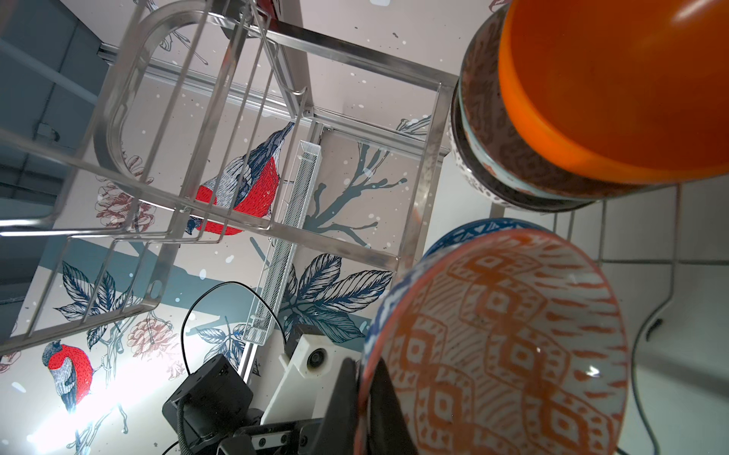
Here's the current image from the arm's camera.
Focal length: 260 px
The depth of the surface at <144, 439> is 62.7 centimetres.
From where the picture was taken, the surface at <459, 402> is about 13.0 centimetres away.
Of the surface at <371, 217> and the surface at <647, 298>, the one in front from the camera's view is the surface at <647, 298>.
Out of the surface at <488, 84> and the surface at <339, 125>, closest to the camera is the surface at <488, 84>.
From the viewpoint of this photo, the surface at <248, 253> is 68.6 centimetres away.
